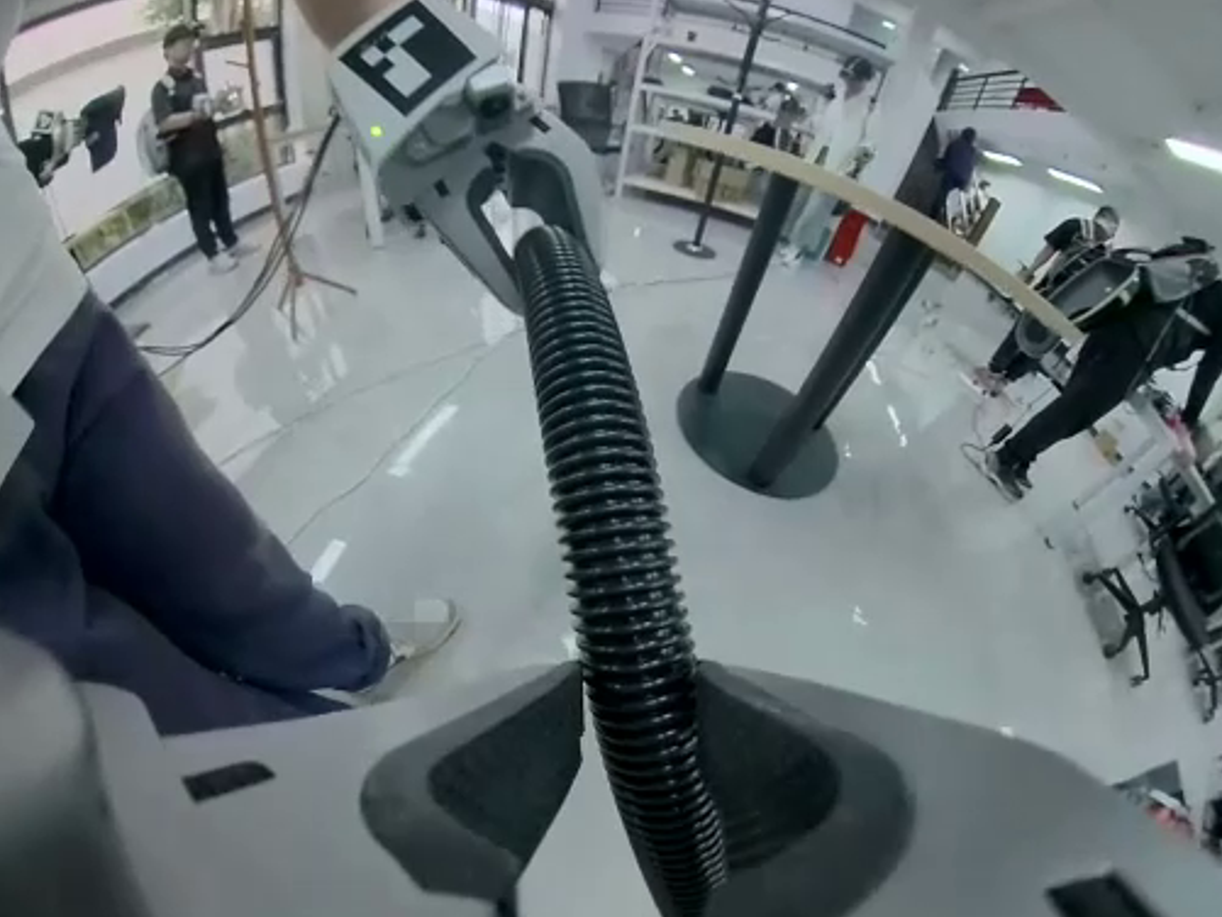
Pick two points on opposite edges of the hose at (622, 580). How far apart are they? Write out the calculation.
Physical size ~ 3.6 cm
Opposite edges: (569, 591), (677, 570)
Size in the image = sqrt((677 - 569)**2 + (591 - 570)**2) = 110 px
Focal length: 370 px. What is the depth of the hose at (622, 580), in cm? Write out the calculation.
Distance = focal length * physical size / size in the image = 370 * 3.6 / 110 = 12.1 cm
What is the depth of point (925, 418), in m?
1.510
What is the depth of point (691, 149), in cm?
251.9
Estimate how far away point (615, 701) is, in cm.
10.9
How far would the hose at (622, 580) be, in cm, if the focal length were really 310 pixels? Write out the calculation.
Distance = focal length * physical size / size in the image = 310 * 3.6 / 110 = 10.1 cm
